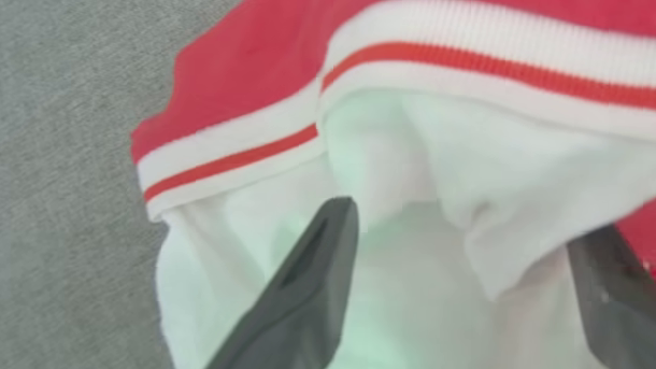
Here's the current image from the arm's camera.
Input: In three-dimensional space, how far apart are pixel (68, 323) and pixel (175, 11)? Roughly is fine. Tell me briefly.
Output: It comes to 4in.
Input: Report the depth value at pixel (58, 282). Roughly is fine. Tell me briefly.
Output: It's about 8in away.
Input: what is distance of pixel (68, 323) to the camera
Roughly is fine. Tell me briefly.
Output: It's roughly 8in from the lens.
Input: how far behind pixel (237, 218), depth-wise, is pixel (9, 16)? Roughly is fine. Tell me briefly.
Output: Approximately 3in.
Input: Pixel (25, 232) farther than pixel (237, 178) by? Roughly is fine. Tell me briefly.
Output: I'd say 2in.
